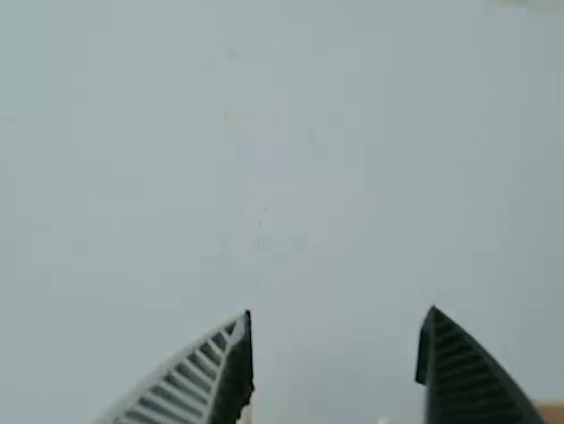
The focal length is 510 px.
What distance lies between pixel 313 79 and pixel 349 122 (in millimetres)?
36

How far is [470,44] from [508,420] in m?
0.29

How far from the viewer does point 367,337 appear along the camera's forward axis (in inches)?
14.91

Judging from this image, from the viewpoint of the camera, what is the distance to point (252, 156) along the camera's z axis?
1.093 feet

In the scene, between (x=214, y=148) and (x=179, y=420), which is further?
(x=214, y=148)

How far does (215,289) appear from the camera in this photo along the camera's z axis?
14.03 inches

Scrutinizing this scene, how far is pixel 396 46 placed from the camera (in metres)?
0.32

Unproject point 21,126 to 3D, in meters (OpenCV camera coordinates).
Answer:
(-0.154, -0.050, 0.316)

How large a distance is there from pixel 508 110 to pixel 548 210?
82 millimetres

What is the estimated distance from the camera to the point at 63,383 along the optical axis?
364 millimetres

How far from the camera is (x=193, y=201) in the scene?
1.109 ft

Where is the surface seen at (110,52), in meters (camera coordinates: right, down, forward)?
(-0.099, -0.092, 0.309)

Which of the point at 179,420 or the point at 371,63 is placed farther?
the point at 371,63

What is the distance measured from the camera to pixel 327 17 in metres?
0.31

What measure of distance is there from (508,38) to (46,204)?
0.31 metres

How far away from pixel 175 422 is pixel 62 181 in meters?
0.27

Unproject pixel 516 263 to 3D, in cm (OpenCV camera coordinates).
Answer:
(17.4, 3.8, 37.4)

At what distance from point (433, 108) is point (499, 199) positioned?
0.08m

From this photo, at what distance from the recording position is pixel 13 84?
309 mm

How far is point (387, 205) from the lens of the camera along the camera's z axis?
1.151ft
